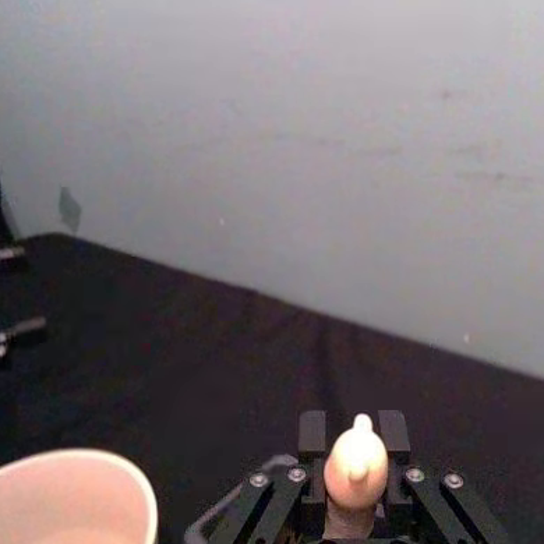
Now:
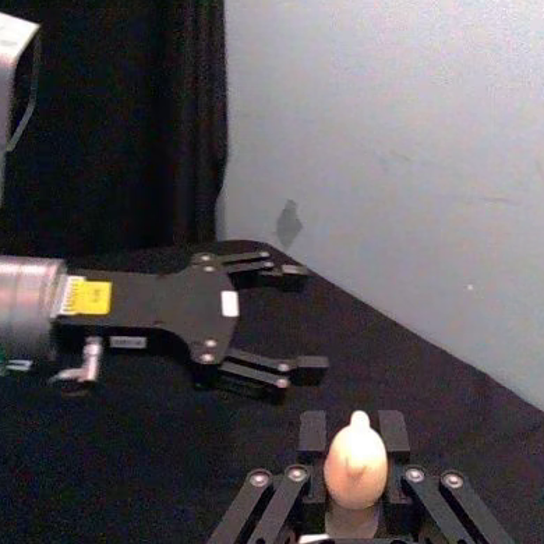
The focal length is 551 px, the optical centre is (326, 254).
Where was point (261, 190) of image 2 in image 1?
[34, 183]
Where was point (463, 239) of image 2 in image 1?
[203, 182]
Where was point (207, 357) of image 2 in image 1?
out of view
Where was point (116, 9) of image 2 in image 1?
out of view
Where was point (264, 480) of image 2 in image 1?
on the gripper
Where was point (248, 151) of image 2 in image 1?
[10, 148]
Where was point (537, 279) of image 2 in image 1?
[263, 201]
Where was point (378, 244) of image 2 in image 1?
[145, 206]
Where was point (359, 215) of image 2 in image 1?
[121, 184]
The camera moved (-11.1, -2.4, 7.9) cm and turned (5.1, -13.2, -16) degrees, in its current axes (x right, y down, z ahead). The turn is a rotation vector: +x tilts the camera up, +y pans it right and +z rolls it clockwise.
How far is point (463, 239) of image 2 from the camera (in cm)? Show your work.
Same point in image 1: (203, 182)
Lens distortion: small
With the camera's turn undone = (203, 182) rotated by (-5.1, 13.2, 16) degrees = (348, 219)
Disparity in x = 348 - 463 = -115 px
Pixels from centre = 348 - 326 = 22 px
Depth = (focal length × move right - pixels from centre × move ahead) / disparity = (551 × (-11.1) - 22 × 7.9) / (-115) = (-6116.1 - 173.8) / (-115) = -6289.9 / (-115) = 54.7 cm
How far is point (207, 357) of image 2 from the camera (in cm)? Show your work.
Same point in image 1: out of view, so can't triangulate
Depth by eye ≈ 29.0 cm
